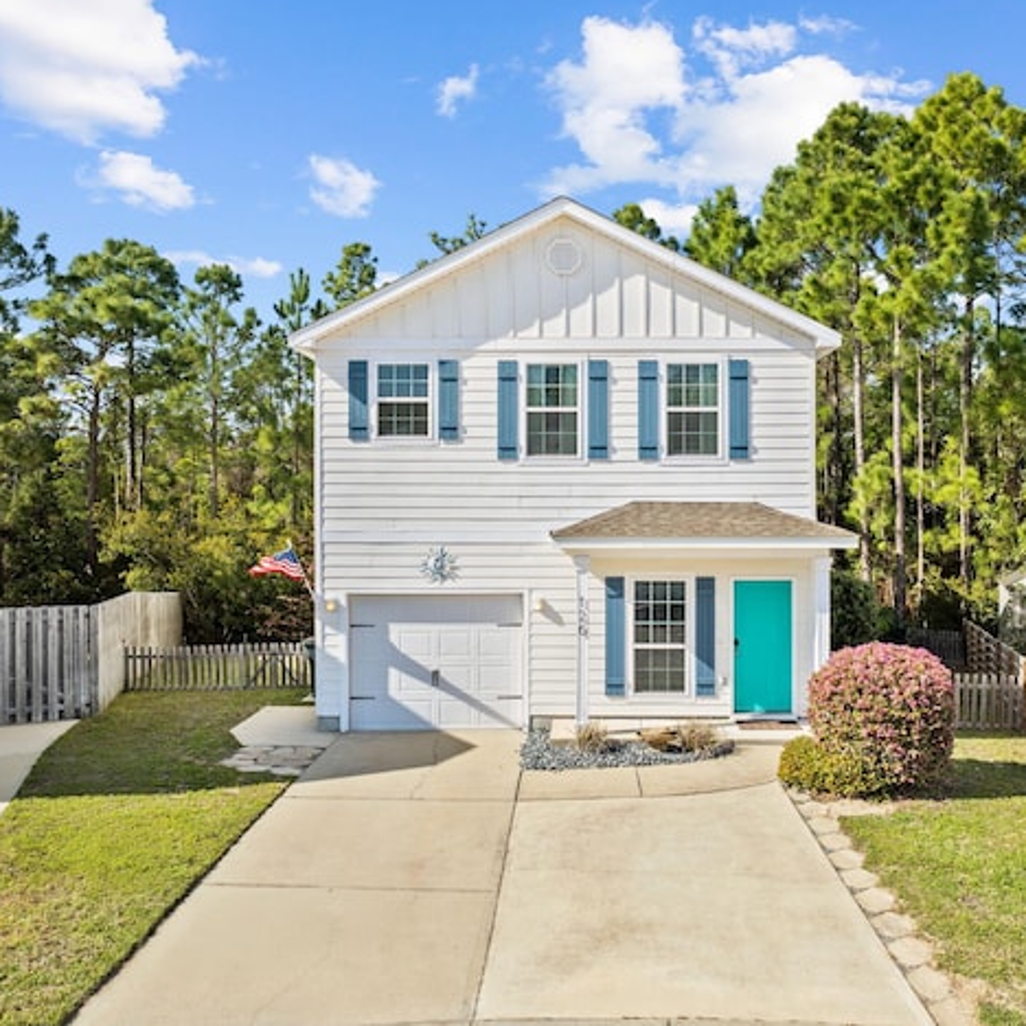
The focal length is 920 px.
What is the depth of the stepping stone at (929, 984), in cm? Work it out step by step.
Edges: (908, 982), (950, 982)
Actual size ≈ 28.9 cm
Size in the image = 950 - 908 = 42 px
Depth = focal length * actual size / size in the image = 920 * 28.9 / 42 = 633.0 cm
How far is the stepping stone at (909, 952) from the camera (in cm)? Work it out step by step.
Edges: (888, 951), (931, 951)
Actual size ≈ 31.6 cm
Size in the image = 931 - 888 = 43 px
Depth = focal length * actual size / size in the image = 920 * 31.6 / 43 = 676.1 cm
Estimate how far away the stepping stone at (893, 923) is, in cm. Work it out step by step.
Edges: (872, 925), (914, 922)
Actual size ≈ 33.7 cm
Size in the image = sqrt((914 - 872)^2 + (925 - 922)^2) = 42 px
Depth = focal length * actual size / size in the image = 920 * 33.7 / 42 = 738.2 cm
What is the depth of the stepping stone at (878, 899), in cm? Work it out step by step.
Edges: (855, 900), (896, 900)
Actual size ≈ 34.4 cm
Size in the image = 896 - 855 = 41 px
Depth = focal length * actual size / size in the image = 920 * 34.4 / 41 = 771.9 cm
